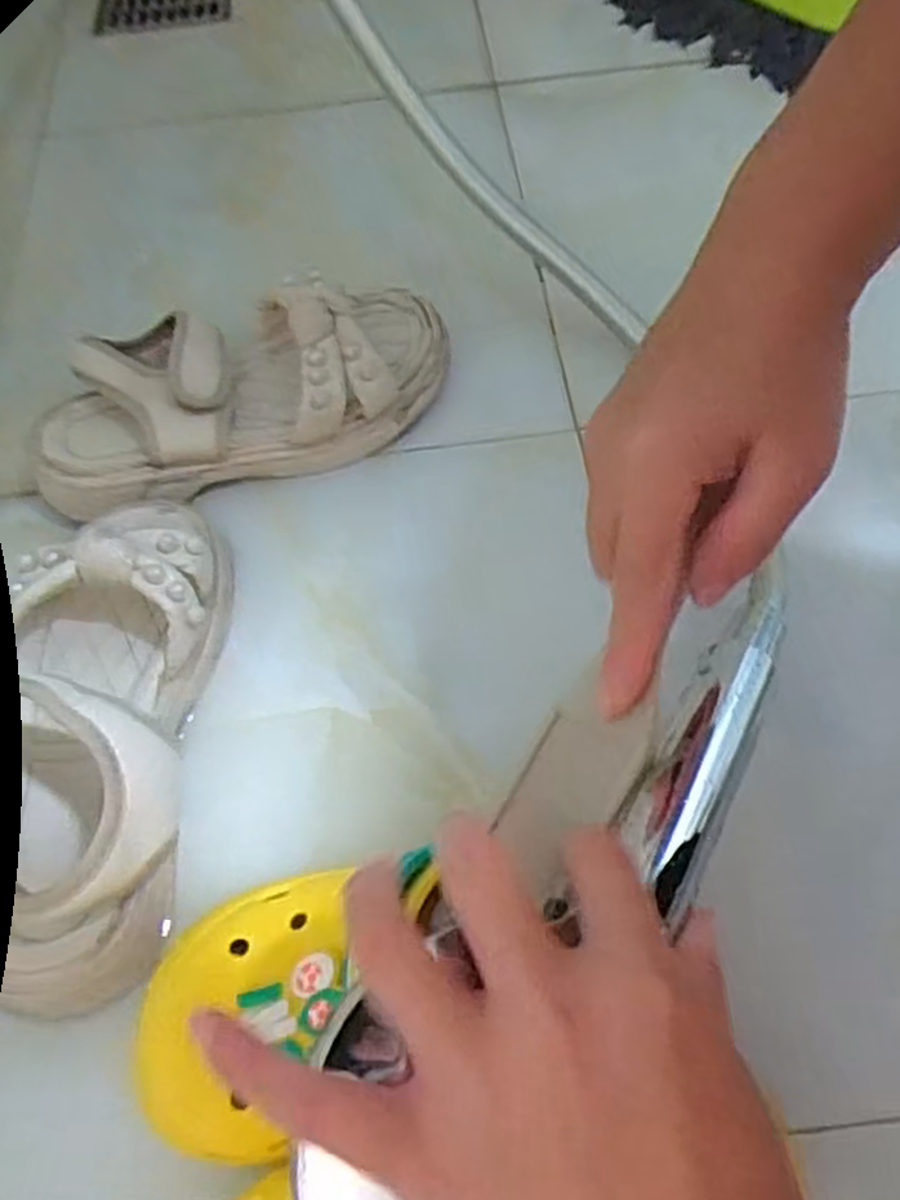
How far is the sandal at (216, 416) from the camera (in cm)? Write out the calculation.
Endpoints: (35, 436), (448, 348)
Physical span: about 20.7 cm
Apparent span = sqrt((448 - 35)^2 + (436 - 348)^2) = 422 px
Focal length: about 900 px
Distance = focal length * physical span / apparent span = 900 * 20.7 / 422 = 44.1 cm
